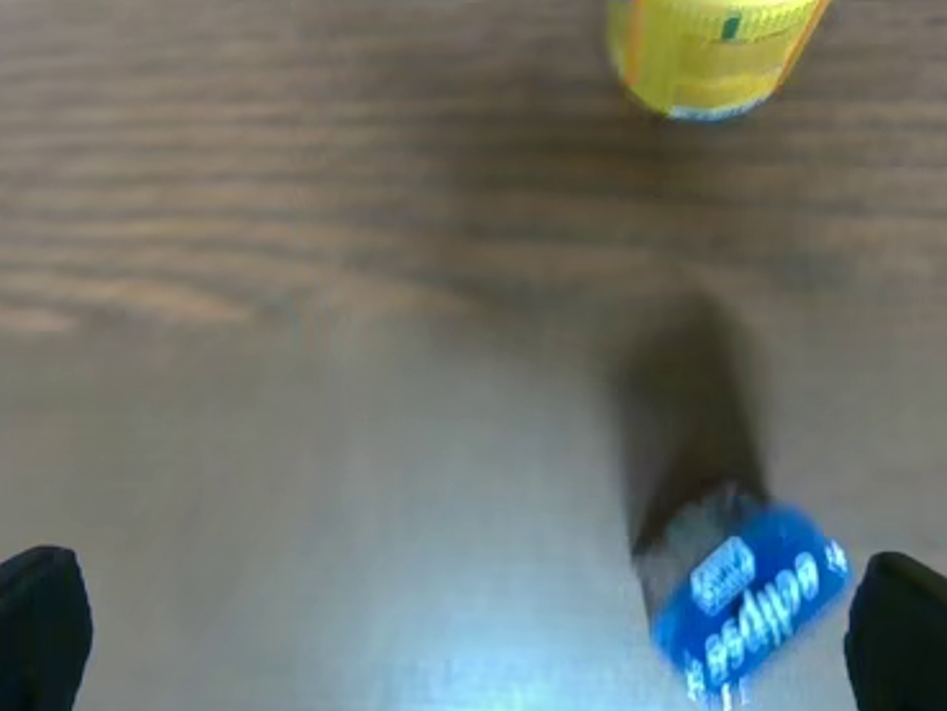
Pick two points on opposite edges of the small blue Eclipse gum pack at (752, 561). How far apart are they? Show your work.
True size ~ 3.9 cm
Endpoints: (666, 656), (800, 510)
Apparent size = sqrt((800 - 666)**2 + (656 - 510)**2) = 198 px
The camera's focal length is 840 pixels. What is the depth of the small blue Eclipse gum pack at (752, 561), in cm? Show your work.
Distance = focal length * true size / apparent size = 840 * 3.9 / 198 = 16.5 cm
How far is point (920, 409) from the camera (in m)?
0.23
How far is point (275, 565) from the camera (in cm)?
25.4
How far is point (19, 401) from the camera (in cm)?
27.5
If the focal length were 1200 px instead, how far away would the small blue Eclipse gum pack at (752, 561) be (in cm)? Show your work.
Distance = focal length * true size / apparent size = 1200 * 3.9 / 198 = 23.6 cm
